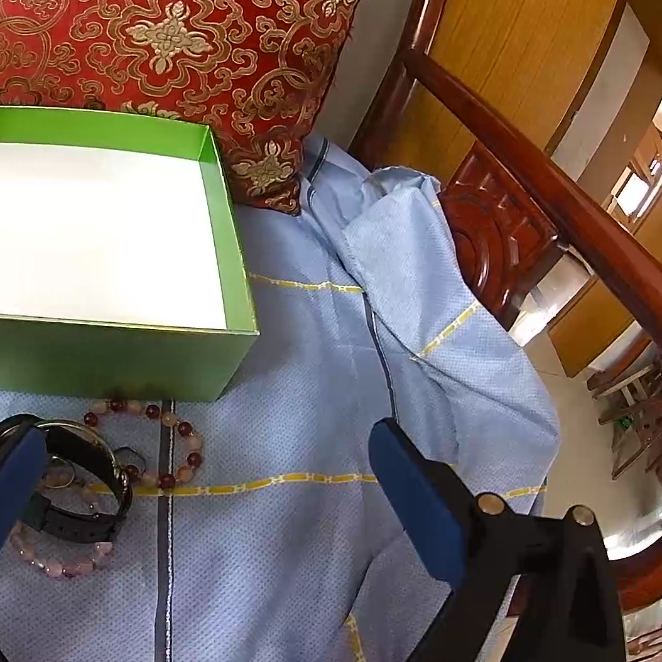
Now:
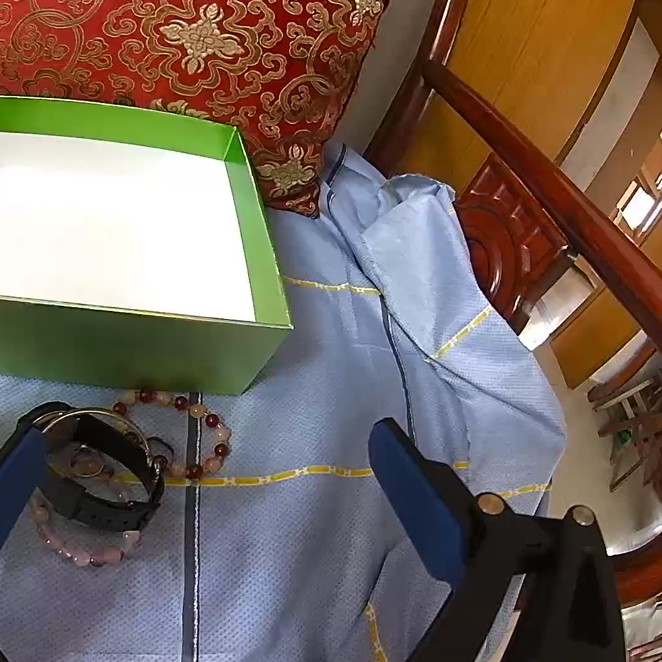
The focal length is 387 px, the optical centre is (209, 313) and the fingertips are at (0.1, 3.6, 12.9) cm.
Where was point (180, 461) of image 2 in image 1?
[152, 471]
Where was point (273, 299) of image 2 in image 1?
[242, 305]
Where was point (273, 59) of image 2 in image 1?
[243, 55]
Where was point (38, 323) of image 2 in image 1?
[10, 337]
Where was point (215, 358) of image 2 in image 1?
[187, 366]
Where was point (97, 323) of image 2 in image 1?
[68, 336]
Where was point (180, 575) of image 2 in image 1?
[153, 585]
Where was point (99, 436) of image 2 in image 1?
[69, 448]
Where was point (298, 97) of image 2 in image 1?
[271, 92]
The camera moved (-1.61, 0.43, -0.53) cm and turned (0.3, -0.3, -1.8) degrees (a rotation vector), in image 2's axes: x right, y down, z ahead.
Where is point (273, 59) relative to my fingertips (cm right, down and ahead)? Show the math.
Same point in image 1: (243, 55)
Lens distortion: too large to triangulate
Depth ≈ 24.6 cm
Right of the camera ≈ 4.9 cm
Down from the camera ≈ -19.4 cm
From the fingertips = (right, down, depth) − fingertips = (4.9, -19.4, 24.6) − (0.1, 3.6, 12.9) = (4.8, -23.0, 11.7) cm
Between the fingers? no
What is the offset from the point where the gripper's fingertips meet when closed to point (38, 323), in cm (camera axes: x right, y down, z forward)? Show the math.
Same point in image 1: (10, 337)
Lens distortion: too large to triangulate
Depth ≈ 15.7 cm
Right of the camera ≈ -7.5 cm
Down from the camera ≈ 0.4 cm
From the fingertips = (right, down, depth) − fingertips = (-7.5, 0.4, 15.7) − (0.1, 3.6, 12.9) = (-7.6, -3.2, 2.8) cm
Between the fingers? no
